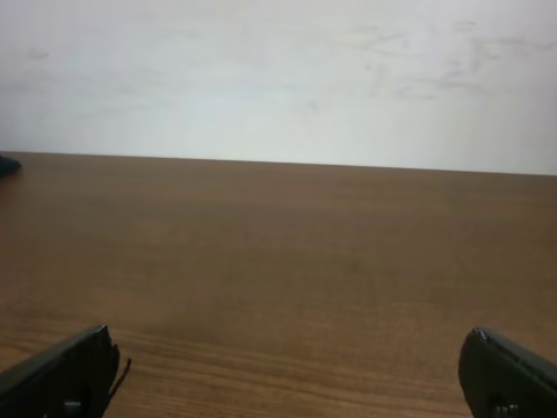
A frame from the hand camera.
**Measure the point at (49, 122) to the point at (154, 155), straight line.
A. 20.2 cm
B. 13.1 cm**
A

**Quick one: depth of the point at (484, 324)?
A. 65.4 cm
B. 31.8 cm**
B

**How far away from the viewer does the point at (511, 23) sit?
A. 48.6 cm
B. 96.8 cm**
A

**Is the distance from the camera to the point at (96, 343) smaller than the distance from the camera to the point at (521, 326)?
A. Yes
B. No**
A

**From where this photo was taken, how far away is the point at (154, 155)?
A. 106.1 cm
B. 67.5 cm**
B

**How far is the point at (511, 23) located from the point at (96, 343)?
A. 88.6 cm
B. 59.8 cm
C. 194.6 cm
D. 131.3 cm**
B

